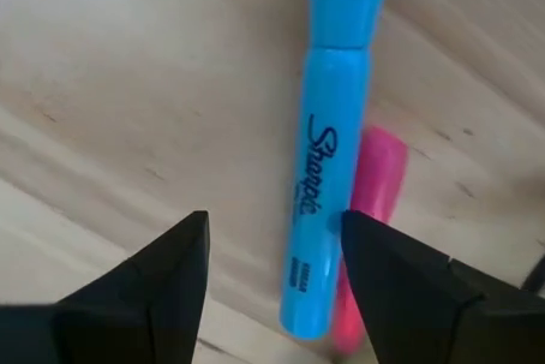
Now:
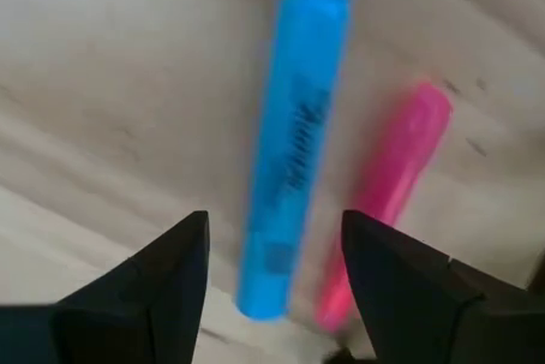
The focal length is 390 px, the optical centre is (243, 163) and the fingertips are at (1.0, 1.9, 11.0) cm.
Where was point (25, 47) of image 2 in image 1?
[72, 80]
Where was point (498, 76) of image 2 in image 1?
[483, 126]
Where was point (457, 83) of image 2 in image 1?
[446, 130]
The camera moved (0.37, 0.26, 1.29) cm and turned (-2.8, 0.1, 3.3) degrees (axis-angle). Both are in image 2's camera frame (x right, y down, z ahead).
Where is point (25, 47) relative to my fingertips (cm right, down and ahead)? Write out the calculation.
In image 1: (72, 80)
Lens distortion: small
Corrected for the turn = (72, 80) rotated by (2.8, -0.1, -3.3) degrees = (64, 70)
Parallax in x = 64 - 25 = 39 px
Pixels from centre = 64 - 243 = -179 px
Depth = (focal length * move right - pixels from centre * move ahead) / parallax = (390 * 0.37 - (-179) * 1.29) / 39 = (144.3 - (-230.91)) / 39 = 375.21 / 39 = 9.6 cm
Right of the camera = (x - centre x) * depth / focal length = (25 - 243) * 9.6 / 390 = -5.4 cm
Down from the camera = (y - centre y) * depth / focal length = (47 - 163) * 9.6 / 390 = -2.9 cm
From the fingertips = (right, down, depth) - fingertips = (-5.4, -2.9, 9.6) - (1.0, 1.9, 11.0) = (-6.4, -4.8, -1.4) cm
Between the fingers? no
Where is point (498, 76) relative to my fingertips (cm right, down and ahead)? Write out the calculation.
In image 1: (483, 126)
Lens distortion: small
Corrected for the turn = (483, 126) rotated by (2.8, -0.1, -3.3) degrees = (481, 93)
Parallax in x = 481 - 498 = -17 px
Pixels from centre = 481 - 243 = 238 px
Depth = (focal length * move right - pixels from centre * move ahead) / parallax = (390 * 0.37 - 238 * 1.29) / (-17) = (144.3 - 307.02) / (-17) = -162.72 / (-17) = 9.6 cm
Right of the camera = (x - centre x) * depth / focal length = (498 - 243) * 9.6 / 390 = 6.3 cm
Down from the camera = (y - centre y) * depth / focal length = (76 - 163) * 9.6 / 390 = -2.1 cm
From the fingertips = (right, down, depth) - fingertips = (6.3, -2.1, 9.6) - (1.0, 1.9, 11.0) = (5.3, -4.0, -1.4) cm
Between the fingers? no
